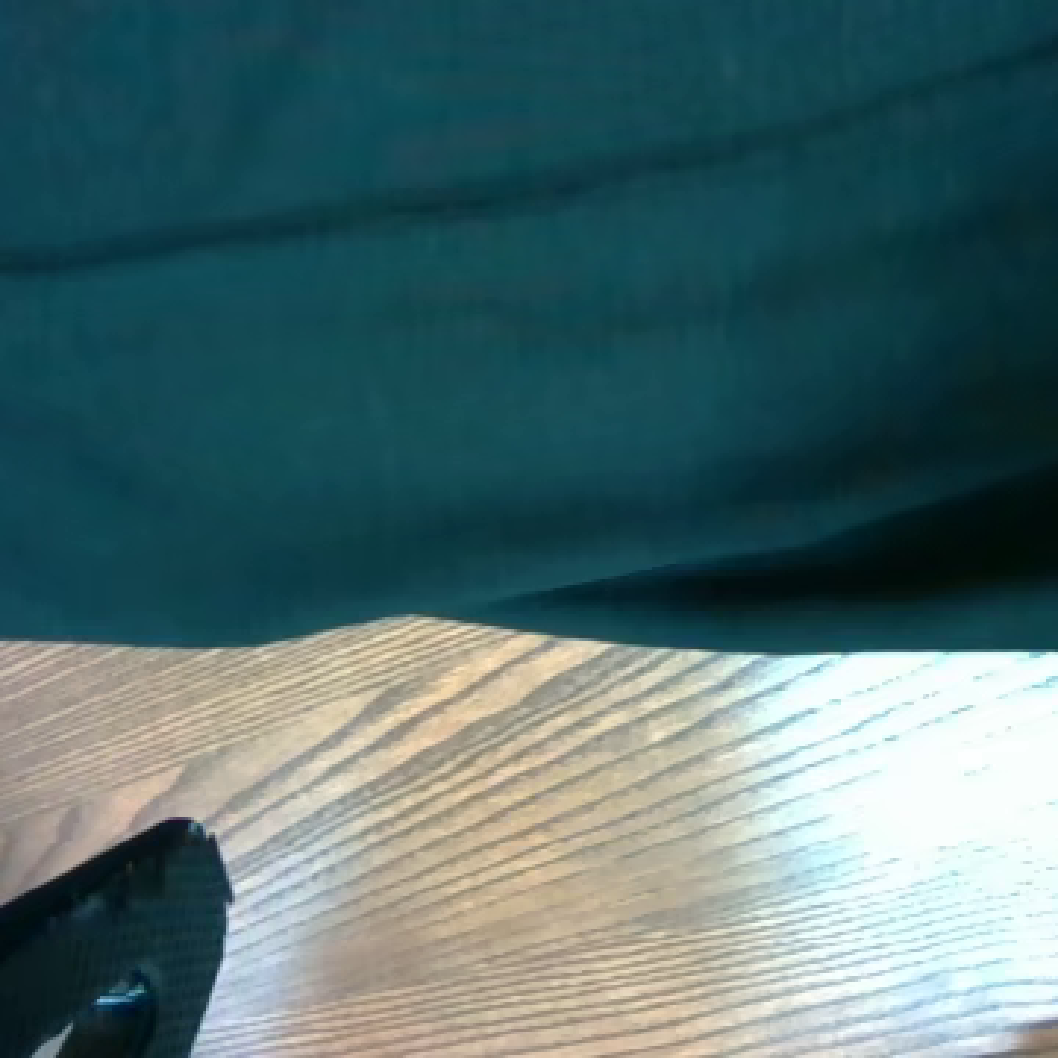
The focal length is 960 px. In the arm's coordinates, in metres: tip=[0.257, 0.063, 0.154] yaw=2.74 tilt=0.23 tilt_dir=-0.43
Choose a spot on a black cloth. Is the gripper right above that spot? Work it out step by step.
Black cloth: at (841, 324)
Where the gripper would land: (822, 404)
Gap right in the picture ≈ 0.003 m
Gap up in the picture ≈ 0.021 m
Picture right, in the arm's axes = (cos(yaw), sin(yaw)) = (cos(2.74), sin(2.74)) = (-0.920, 0.391)
Picture up, in the arm's axes = (-sin(yaw), cos(yaw)) = (-0.391, -0.920)
Move = gap right × picture right + gap up × picture up = 0.003 × (-0.920, 0.391) + 0.021 × (-0.391, -0.920) = (-0.011, -0.018) m
New position = tip + move = (0.257, 0.063) + (-0.011, -0.018) = (0.246, 0.045) m
Length of the move = √((-0.011)² + (-0.018)²) = 0.021 m
Lined up (within 0.02 m)? 0.021 ≥ 0.02, so no
